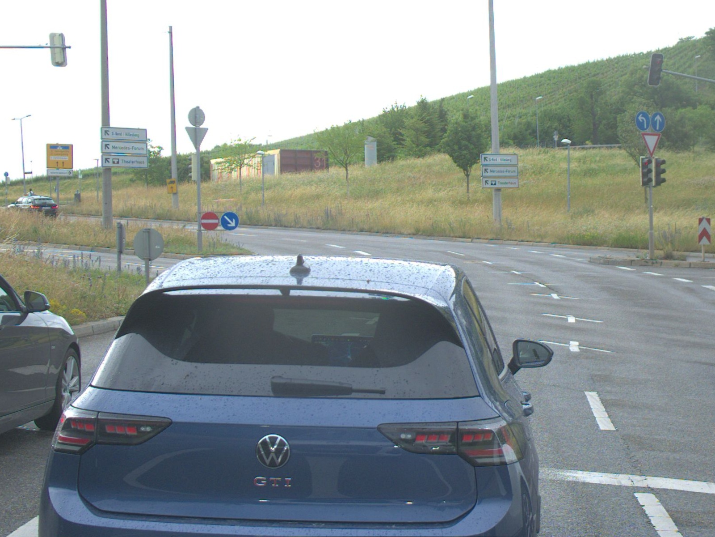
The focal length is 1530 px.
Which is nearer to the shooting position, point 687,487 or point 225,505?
point 225,505

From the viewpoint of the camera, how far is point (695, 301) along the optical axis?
2948cm

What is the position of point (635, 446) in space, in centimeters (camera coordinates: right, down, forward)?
(212, 135, 1165)

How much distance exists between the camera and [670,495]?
953 centimetres

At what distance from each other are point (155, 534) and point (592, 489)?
5293 millimetres

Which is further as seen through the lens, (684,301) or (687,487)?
(684,301)

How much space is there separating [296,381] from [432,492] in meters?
0.57

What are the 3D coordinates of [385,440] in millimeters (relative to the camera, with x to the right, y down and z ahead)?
(89, 530, 4755)

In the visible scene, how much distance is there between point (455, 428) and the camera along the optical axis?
15.7ft

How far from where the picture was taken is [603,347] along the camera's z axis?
67.6 feet

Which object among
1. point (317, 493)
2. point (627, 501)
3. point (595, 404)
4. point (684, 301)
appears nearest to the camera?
point (317, 493)

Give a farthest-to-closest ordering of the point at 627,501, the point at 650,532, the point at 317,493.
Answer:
the point at 627,501, the point at 650,532, the point at 317,493

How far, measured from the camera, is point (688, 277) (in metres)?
36.5

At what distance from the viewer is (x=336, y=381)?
4.79 metres

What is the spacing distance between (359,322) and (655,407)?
9843 millimetres

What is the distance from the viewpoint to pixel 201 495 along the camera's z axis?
15.8 ft

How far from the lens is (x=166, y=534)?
480 centimetres

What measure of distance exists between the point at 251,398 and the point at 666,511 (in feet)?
15.4

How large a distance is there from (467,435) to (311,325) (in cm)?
63

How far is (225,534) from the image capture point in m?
4.84

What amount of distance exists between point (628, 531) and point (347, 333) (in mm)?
3724

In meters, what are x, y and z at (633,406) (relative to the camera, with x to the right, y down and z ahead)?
(2.60, 1.29, 14.36)
